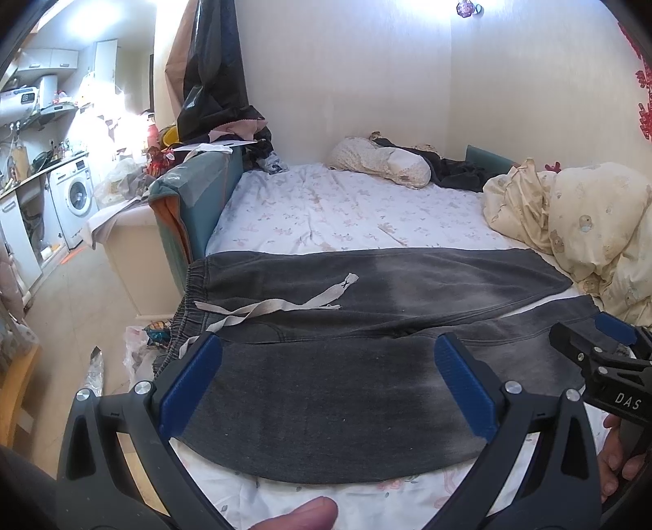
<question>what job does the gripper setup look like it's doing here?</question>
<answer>Probably folding or laying out laundry</answer>
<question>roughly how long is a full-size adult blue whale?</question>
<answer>About 25 to 30 m</answer>
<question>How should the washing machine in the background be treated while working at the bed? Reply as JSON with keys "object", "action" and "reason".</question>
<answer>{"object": "washing machine", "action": "leave alone", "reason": "it is in the background, away from the bed"}</answer>
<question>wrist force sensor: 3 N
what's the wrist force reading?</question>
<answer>3 N</answer>
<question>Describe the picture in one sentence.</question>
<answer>Dark pants with a pale drawstring lie flat on a bed with a floral sheet, with black and blue grippers in front and a kitchen area with a washing machine off to the left.</answer>
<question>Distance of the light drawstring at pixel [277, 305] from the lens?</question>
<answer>0.390 m</answer>
